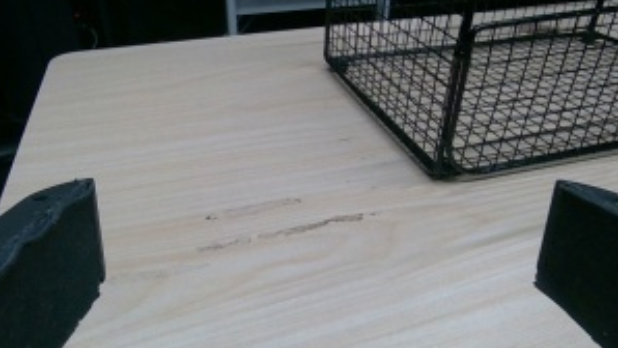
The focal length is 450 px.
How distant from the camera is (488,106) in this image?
370mm

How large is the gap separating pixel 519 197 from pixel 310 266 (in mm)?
138

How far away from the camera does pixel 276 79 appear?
0.418m

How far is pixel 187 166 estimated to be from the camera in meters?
0.299

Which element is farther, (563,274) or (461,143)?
(461,143)

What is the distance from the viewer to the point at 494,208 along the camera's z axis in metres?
0.268

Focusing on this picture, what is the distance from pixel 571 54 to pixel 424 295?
0.377 metres

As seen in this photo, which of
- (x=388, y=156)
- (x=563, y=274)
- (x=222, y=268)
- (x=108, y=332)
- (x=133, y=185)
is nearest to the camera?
(x=563, y=274)

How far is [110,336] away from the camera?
190 mm

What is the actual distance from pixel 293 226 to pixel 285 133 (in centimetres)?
10.4

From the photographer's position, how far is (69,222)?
7.5 cm

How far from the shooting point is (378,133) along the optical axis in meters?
0.338

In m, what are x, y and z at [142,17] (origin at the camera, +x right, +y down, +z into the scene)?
(-0.729, -0.684, 1.904)

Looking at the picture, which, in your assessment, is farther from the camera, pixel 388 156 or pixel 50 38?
pixel 50 38

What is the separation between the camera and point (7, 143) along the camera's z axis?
137.8 centimetres

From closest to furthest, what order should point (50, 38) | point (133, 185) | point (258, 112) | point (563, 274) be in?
point (563, 274), point (133, 185), point (258, 112), point (50, 38)

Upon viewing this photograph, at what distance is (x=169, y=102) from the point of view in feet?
1.243

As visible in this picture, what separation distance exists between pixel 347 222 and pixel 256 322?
81mm

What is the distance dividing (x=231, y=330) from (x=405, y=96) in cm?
23.2

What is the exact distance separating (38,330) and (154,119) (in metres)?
0.306

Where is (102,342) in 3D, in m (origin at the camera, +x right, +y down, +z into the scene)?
(-0.088, 0.072, 0.187)

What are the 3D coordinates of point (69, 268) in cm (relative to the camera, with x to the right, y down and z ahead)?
(-4.1, 1.6, 7.5)

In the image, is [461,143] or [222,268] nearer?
[222,268]
